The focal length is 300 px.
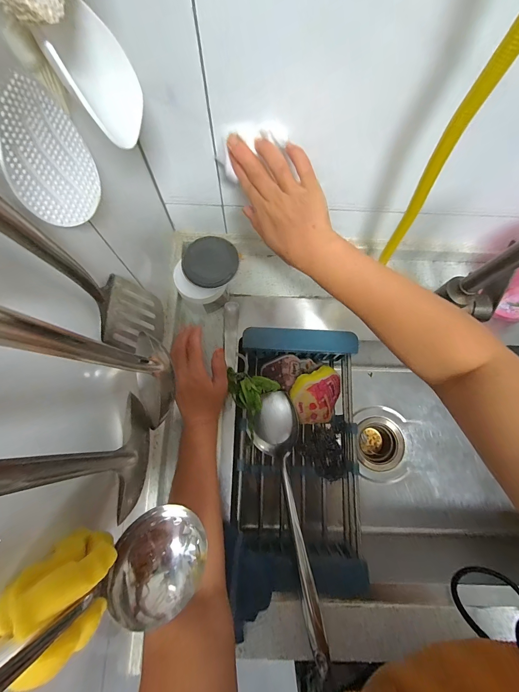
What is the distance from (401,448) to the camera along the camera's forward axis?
628 mm

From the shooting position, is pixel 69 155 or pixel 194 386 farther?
pixel 194 386

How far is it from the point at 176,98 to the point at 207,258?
0.18 meters

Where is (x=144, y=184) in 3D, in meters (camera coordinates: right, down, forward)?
(-0.147, -0.206, 0.379)

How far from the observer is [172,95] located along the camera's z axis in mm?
296

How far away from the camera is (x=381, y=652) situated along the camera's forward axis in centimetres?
39.4

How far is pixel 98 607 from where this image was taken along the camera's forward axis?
200 mm

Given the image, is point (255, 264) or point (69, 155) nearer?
point (69, 155)

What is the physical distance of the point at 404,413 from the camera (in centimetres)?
65.5

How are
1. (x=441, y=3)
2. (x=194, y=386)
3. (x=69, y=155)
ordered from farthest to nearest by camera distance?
(x=194, y=386)
(x=441, y=3)
(x=69, y=155)

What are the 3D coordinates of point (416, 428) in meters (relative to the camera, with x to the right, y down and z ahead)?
(0.340, 0.178, 0.642)

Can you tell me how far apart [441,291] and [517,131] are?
295 mm

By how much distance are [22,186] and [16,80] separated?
0.05m

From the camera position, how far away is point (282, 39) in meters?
0.25

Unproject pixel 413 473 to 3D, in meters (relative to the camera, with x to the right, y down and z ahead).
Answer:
(0.322, 0.266, 0.622)

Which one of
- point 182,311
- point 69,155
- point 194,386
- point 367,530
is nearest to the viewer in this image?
point 69,155

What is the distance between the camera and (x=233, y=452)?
0.45 metres

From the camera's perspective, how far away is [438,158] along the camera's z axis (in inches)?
11.52

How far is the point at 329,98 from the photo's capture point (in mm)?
297

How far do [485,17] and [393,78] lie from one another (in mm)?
69

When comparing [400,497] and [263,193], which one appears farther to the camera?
[400,497]

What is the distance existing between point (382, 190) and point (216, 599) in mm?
521

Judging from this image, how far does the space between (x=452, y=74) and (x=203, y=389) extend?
0.42 meters
